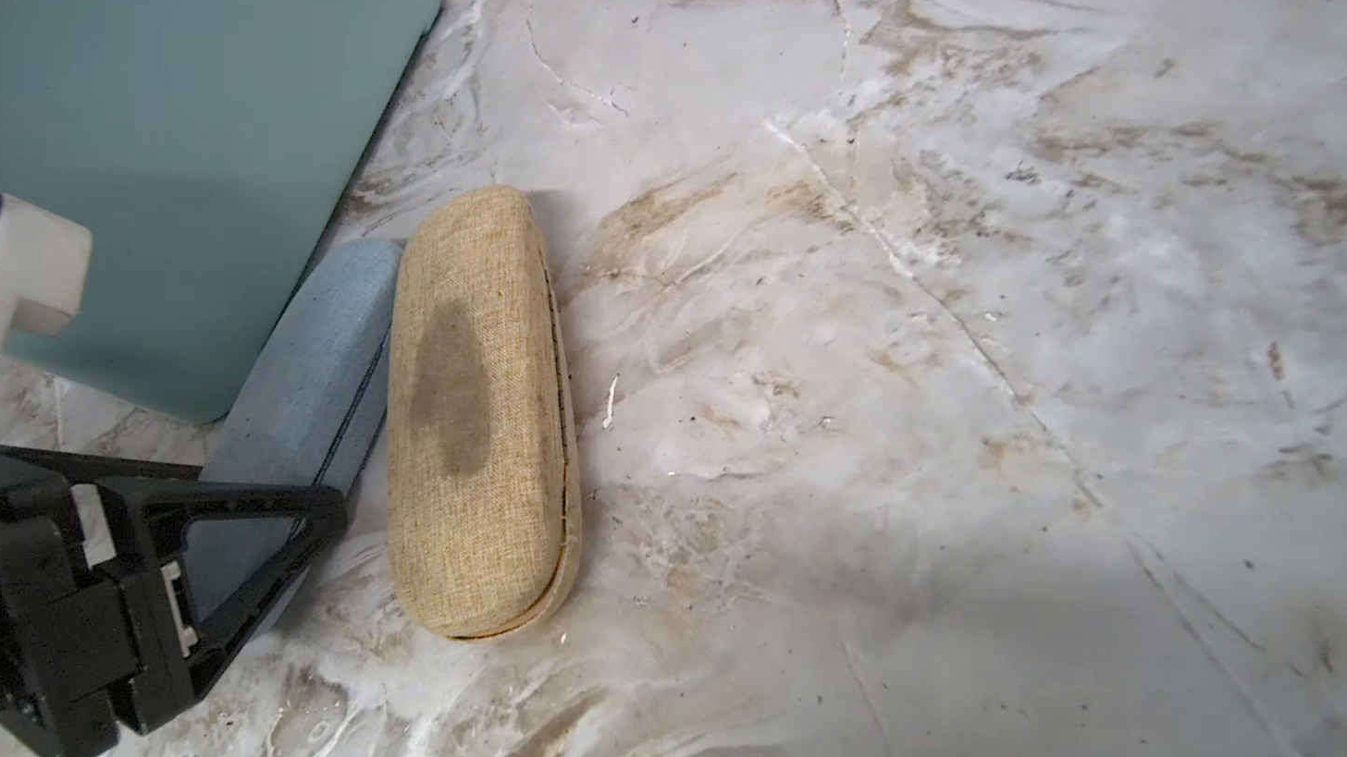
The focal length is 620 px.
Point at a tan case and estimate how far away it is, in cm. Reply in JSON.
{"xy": [487, 495], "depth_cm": 18.7}
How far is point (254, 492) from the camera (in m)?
0.204
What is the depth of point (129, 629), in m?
0.169
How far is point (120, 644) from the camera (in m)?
0.167
